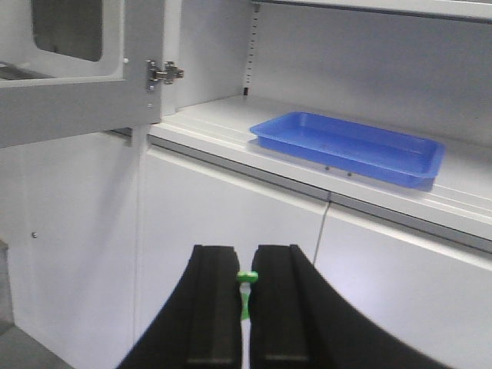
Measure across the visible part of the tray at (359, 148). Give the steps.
True size: about 32.7 cm
Opposite edges: (260, 123), (438, 168)
Size in pixels = sqrt((438 - 260)^2 + (168 - 123)^2) = 184 px
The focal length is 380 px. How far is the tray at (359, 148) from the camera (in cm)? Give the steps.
Depth = focal length * true size / size in pixels = 380 * 32.7 / 184 = 67.5 cm
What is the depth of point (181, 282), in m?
0.102
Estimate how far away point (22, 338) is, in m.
1.315
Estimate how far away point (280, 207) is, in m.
0.699
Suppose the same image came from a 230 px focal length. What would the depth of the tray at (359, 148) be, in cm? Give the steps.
Depth = focal length * true size / size in pixels = 230 * 32.7 / 184 = 40.9 cm
